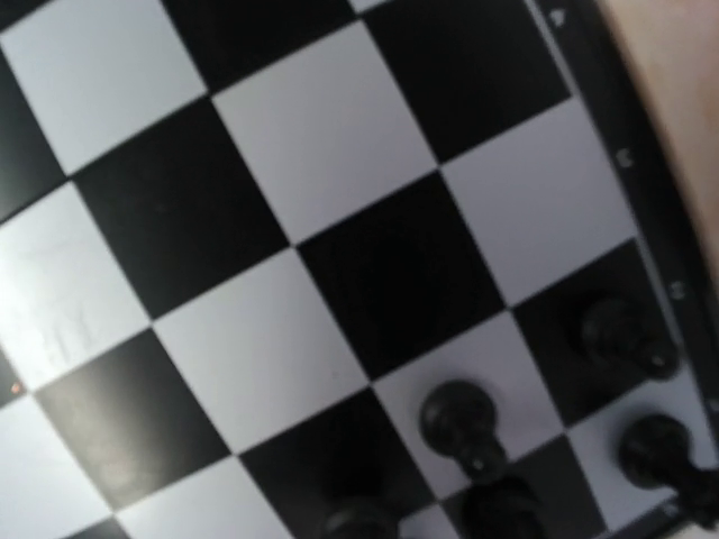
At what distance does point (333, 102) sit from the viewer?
0.104 meters

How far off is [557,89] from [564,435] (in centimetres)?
7.3

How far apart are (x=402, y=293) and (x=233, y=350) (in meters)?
0.035

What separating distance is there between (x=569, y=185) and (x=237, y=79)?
0.068m

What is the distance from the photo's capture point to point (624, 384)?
11.7cm

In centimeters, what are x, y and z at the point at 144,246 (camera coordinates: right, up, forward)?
(-4.0, 0.4, 10.5)

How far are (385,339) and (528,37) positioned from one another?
6.6 cm

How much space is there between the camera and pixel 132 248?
0.345 feet

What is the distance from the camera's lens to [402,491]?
0.384 ft

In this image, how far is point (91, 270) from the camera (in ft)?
0.345

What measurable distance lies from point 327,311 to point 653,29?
0.334 feet

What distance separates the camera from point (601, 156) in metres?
0.110

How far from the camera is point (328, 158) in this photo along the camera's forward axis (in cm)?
10.6

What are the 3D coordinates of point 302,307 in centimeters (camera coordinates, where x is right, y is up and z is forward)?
(-1.0, -0.7, 10.9)

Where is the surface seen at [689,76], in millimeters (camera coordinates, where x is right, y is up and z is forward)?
(82, 47, 125)

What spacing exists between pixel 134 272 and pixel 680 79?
0.432 feet

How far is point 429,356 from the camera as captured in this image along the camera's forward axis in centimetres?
11.3

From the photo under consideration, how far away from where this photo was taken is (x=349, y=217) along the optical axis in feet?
0.353
